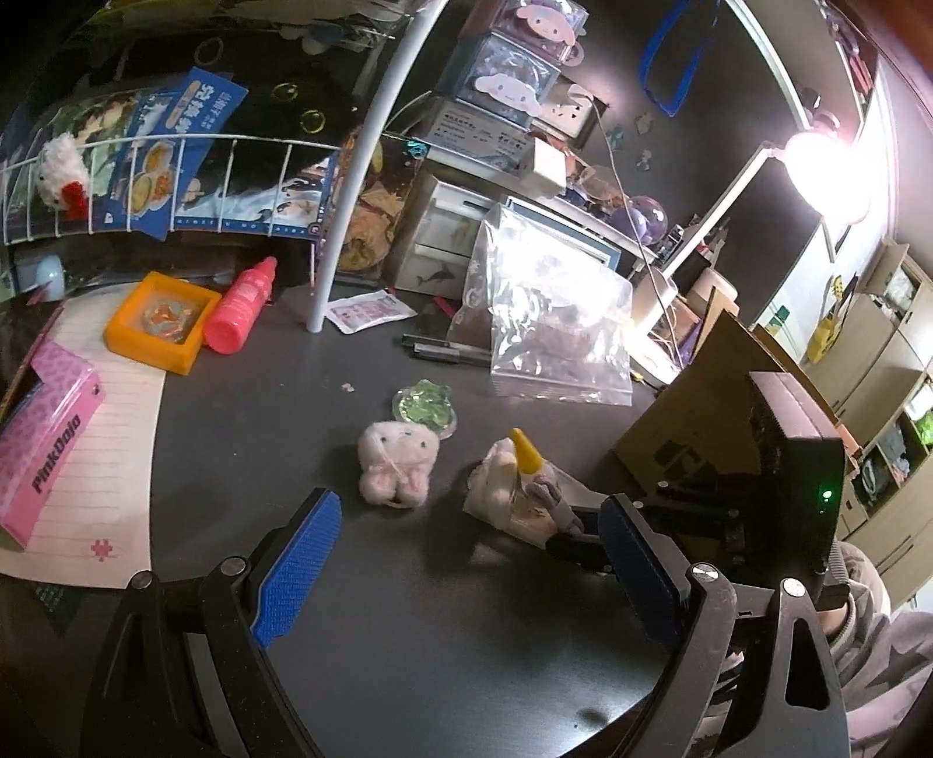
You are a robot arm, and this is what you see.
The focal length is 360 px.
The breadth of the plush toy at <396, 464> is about 4.2 centimeters.
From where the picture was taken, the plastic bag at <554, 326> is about 33.8 centimeters away.
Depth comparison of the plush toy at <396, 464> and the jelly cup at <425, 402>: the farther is the jelly cup.
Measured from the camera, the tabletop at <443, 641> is 14.6 centimeters away.
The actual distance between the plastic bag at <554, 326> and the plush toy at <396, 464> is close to 22.2 centimeters.
